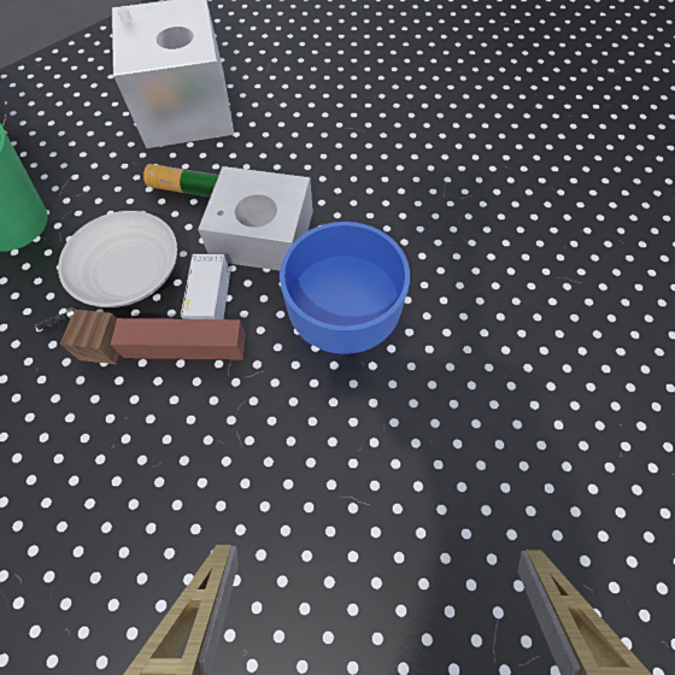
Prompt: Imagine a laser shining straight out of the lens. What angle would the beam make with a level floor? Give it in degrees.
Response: 63 deg

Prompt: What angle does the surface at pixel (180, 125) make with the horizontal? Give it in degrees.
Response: 90 deg

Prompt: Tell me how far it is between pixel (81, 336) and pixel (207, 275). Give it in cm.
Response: 10 cm

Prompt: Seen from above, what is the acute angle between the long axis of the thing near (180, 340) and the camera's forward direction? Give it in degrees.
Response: 88 deg

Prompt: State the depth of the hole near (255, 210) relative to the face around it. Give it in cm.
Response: 2 cm

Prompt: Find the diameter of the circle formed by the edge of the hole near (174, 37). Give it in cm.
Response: 3 cm

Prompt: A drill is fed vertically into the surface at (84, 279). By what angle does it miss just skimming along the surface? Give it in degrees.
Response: 53 deg

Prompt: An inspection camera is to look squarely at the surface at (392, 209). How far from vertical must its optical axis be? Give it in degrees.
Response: 0 deg

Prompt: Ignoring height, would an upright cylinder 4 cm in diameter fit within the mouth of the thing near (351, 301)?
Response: yes

